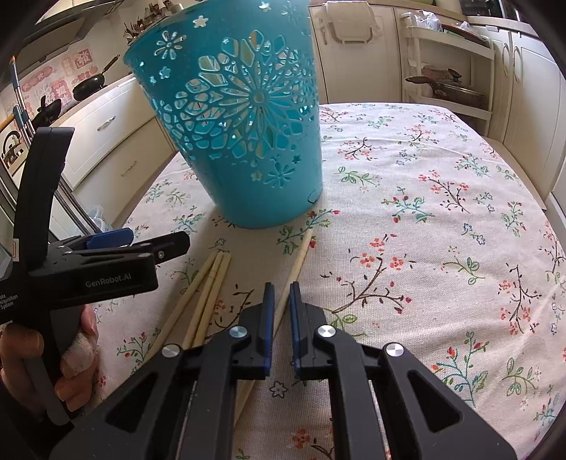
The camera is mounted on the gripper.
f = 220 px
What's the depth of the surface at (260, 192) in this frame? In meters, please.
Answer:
Depth: 0.144 meters.
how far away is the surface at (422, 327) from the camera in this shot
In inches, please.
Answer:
It's roughly 3.7 inches from the lens.
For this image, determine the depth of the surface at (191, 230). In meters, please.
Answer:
0.192 meters, roughly.
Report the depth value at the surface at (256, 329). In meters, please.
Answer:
Close to 0.084 meters.
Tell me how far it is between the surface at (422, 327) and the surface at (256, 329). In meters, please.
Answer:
Looks like 0.089 meters.
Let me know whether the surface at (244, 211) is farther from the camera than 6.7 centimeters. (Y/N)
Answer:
Y
